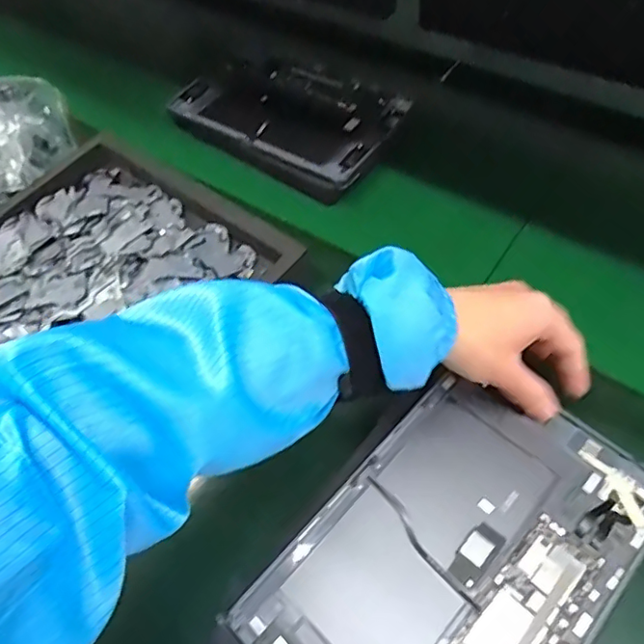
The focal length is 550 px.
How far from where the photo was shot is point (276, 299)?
31.0 centimetres

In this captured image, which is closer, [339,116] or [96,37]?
[339,116]

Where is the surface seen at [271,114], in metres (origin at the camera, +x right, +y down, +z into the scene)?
(-0.060, -0.245, 0.649)

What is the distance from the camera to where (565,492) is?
366 mm

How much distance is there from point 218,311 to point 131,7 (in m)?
0.848

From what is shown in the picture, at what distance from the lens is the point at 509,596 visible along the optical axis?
33.5cm

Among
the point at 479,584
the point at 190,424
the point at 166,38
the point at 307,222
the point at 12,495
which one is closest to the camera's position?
the point at 12,495

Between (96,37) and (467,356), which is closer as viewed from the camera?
(467,356)

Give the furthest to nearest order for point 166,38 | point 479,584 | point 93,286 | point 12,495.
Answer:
point 166,38 > point 93,286 > point 479,584 > point 12,495

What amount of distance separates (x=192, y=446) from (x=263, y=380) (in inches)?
2.16

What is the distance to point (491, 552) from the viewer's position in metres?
0.349

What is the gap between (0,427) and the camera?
24.7 cm

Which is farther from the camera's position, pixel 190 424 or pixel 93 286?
pixel 93 286

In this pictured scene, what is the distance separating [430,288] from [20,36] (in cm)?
98.2

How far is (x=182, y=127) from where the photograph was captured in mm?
638

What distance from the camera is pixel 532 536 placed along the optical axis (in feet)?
1.158

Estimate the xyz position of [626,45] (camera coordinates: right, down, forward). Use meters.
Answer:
(0.299, -0.272, 0.542)

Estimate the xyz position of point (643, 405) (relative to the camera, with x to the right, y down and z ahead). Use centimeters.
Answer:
(24.6, 6.4, 42.2)

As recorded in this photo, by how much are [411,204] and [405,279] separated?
297mm

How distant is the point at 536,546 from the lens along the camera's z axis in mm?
349

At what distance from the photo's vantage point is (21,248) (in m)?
0.522

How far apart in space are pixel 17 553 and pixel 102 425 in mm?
65
